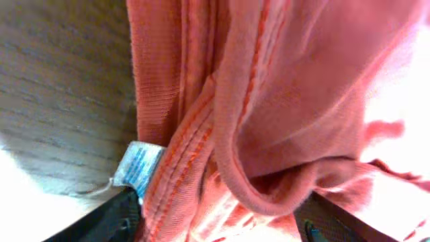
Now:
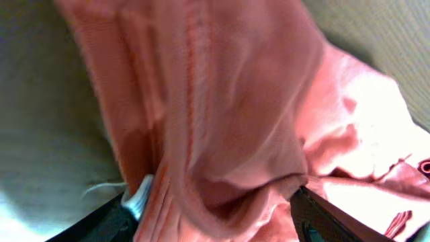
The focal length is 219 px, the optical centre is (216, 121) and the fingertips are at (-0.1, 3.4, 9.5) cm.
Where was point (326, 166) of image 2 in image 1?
[368, 152]
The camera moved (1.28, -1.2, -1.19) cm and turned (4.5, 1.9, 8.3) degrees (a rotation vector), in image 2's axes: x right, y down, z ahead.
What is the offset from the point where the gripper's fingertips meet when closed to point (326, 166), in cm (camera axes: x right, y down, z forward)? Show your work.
Same point in image 1: (368, 152)
Lens distortion: small
With the camera's turn undone = (368, 152) rotated by (-4.5, -1.9, -8.3) degrees = (363, 147)
Shift in x = 363 - 326 = 37 px
Pixels from centre = 363 - 216 = 147 px
Depth = (focal length * move right - pixels from centre * move ahead) / shift = (219 * 1.28 - 147 * (-1.19)) / 37 = (280.32 - (-174.93)) / 37 = 455.25 / 37 = 12.3 cm
Right of the camera = (x - centre x) * depth / focal length = (326 - 216) * 12.3 / 219 = 6.2 cm
Down from the camera = (y - centre y) * depth / focal length = (166 - 121) * 12.3 / 219 = 2.5 cm
From the fingertips = (right, down, depth) - fingertips = (6.2, 2.5, 12.3) - (-0.1, 3.4, 9.5) = (6.3, -0.9, 2.8) cm
Is that point where the fingertips would close? no
